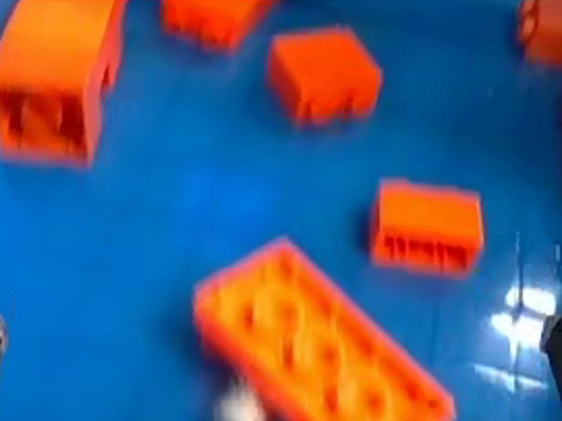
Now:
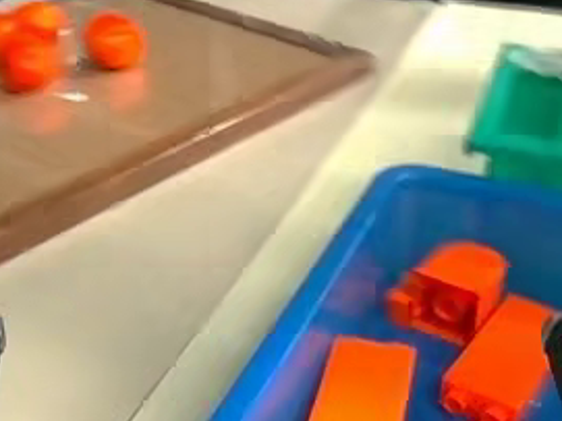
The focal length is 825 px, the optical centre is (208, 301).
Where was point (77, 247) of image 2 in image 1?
out of view
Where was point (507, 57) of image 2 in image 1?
out of view
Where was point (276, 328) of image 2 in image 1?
out of view
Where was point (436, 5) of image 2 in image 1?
out of view
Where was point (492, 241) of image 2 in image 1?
out of view
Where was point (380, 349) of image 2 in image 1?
out of view
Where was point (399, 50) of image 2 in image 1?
out of view
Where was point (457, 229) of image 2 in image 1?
out of view
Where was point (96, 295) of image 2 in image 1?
out of view
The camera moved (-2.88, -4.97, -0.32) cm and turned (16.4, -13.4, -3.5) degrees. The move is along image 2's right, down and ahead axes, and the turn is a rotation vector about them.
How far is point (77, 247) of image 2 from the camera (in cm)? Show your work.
In image 1: out of view, so can't triangulate
Depth ≈ 41.2 cm
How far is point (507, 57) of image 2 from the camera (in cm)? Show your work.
In image 1: out of view, so can't triangulate
Depth ≈ 41.0 cm
